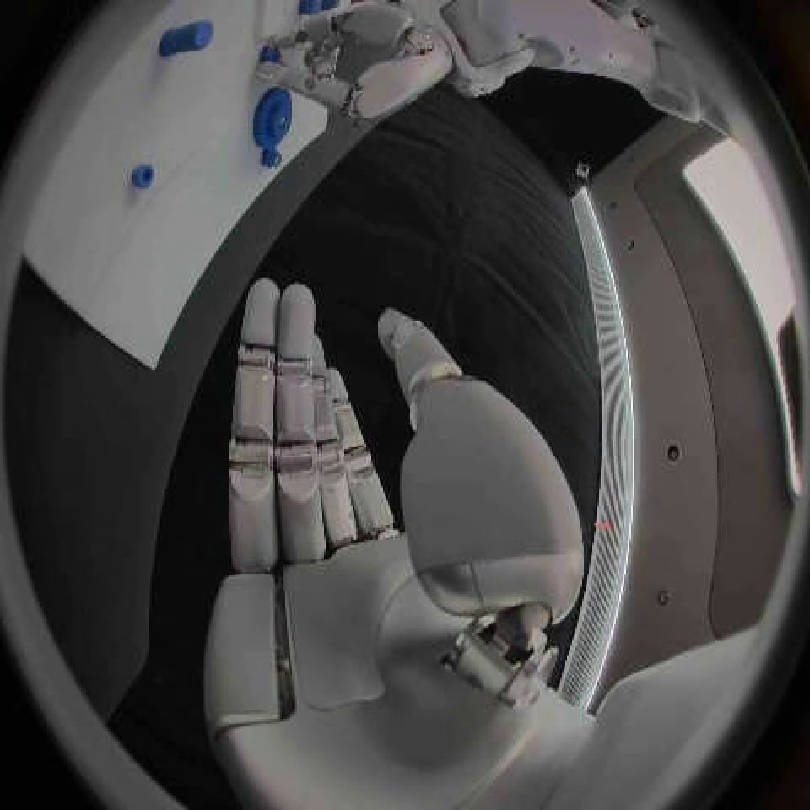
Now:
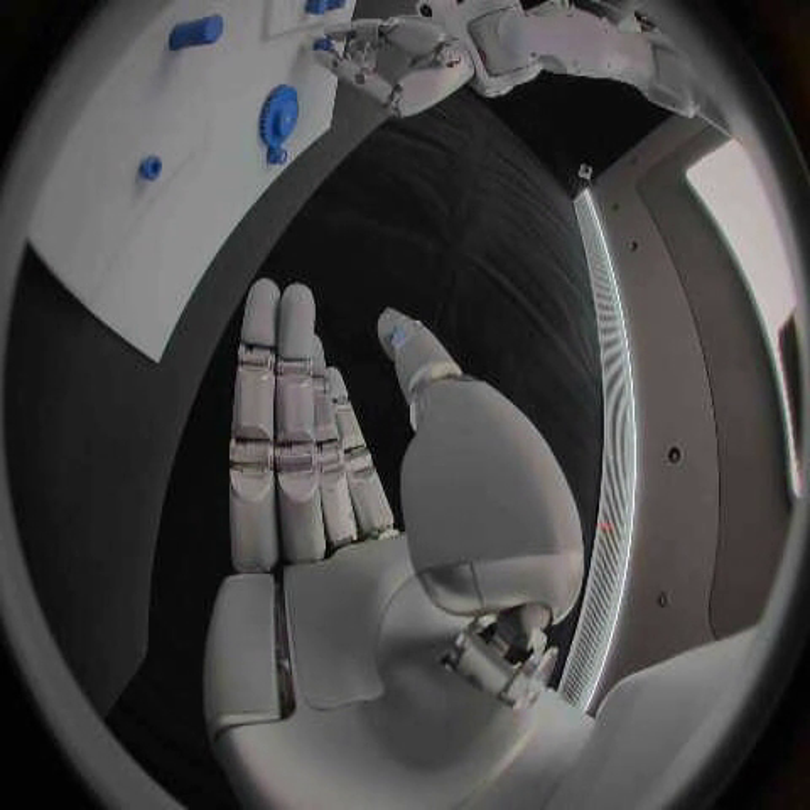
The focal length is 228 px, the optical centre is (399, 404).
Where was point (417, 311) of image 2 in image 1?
[417, 311]
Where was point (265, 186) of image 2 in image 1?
[261, 188]
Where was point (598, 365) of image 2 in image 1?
[596, 364]
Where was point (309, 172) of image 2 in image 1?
[307, 174]
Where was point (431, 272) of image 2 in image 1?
[429, 272]
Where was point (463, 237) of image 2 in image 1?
[461, 237]
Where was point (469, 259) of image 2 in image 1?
[468, 259]
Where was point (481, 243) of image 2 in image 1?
[480, 243]
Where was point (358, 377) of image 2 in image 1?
[358, 377]
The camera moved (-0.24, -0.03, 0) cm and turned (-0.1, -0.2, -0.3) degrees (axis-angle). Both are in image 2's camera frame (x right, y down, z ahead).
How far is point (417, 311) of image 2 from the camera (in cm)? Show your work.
Same point in image 1: (417, 311)
Lens distortion: too large to triangulate
Depth by eye ≈ 80.9 cm
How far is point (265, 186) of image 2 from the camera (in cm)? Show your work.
Same point in image 1: (261, 188)
Lens distortion: too large to triangulate
Depth by eye ≈ 22.2 cm
